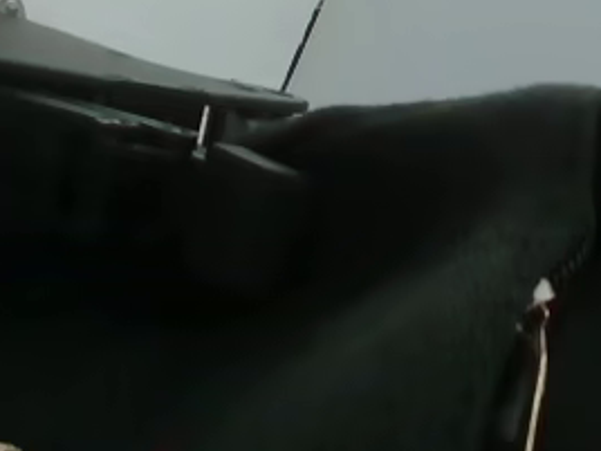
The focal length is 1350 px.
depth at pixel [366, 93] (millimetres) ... 944
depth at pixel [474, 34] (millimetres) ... 895
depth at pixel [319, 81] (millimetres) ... 980
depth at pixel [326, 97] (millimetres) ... 968
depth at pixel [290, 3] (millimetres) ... 988
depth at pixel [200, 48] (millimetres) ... 943
